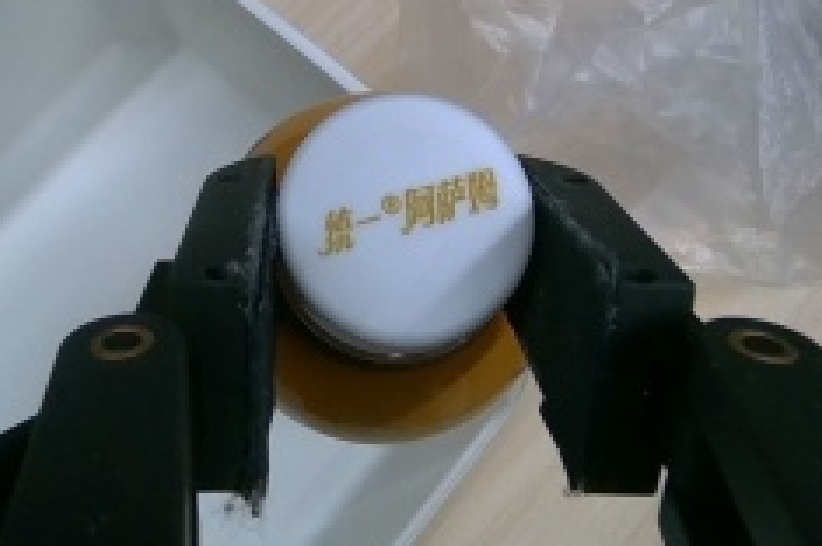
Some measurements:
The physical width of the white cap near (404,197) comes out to 3.1 centimetres.
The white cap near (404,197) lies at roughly 9.3 centimetres from the camera.
